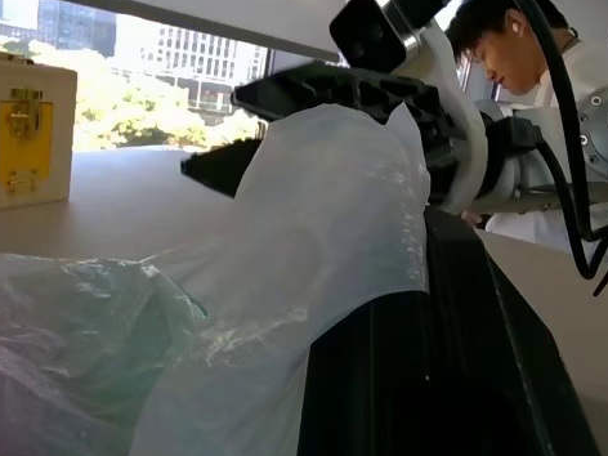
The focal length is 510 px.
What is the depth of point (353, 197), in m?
0.082
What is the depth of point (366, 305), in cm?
6.3
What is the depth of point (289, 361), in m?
0.065
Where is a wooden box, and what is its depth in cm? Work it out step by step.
Pixel: (10, 107)
Edge pixels: (11, 56), (11, 206)
Size in pixels = 206 - 56 = 150 px
Actual size: about 13.8 cm
Distance = focal length * actual size / size in pixels = 510 * 13.8 / 150 = 46.9 cm
